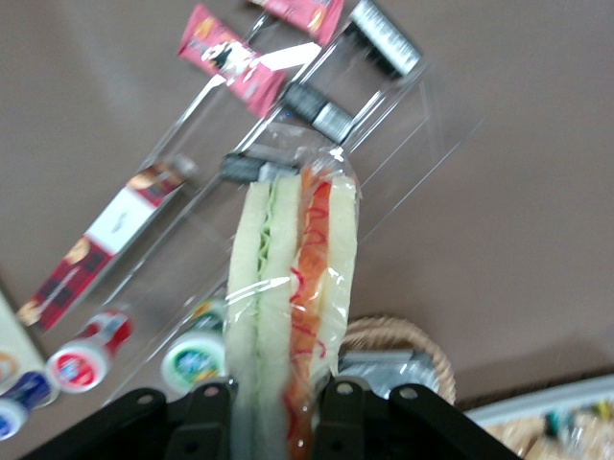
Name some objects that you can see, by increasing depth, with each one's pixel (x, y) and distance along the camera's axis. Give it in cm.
pink snack packet: [206, 43]; 39.8 cm
silver plastic packet: [384, 371]; 50.7 cm
wicker basket: [378, 333]; 53.0 cm

